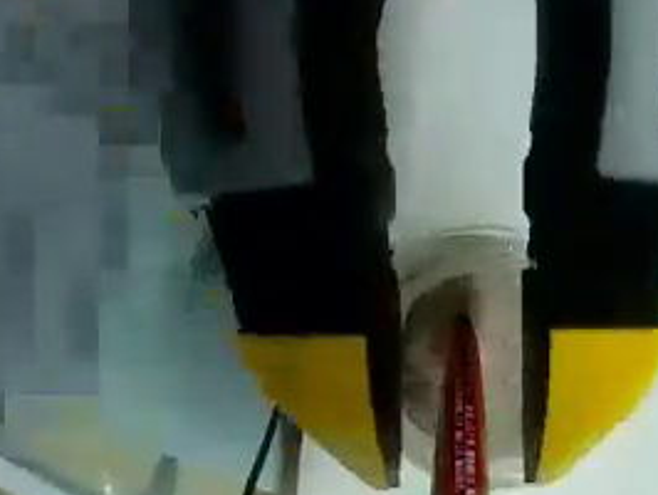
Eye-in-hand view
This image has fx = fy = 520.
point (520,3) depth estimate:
10.6 in
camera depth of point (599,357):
2.7 in
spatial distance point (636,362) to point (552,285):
0.7 in
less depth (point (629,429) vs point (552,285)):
point (552,285)
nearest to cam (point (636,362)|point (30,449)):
point (636,362)
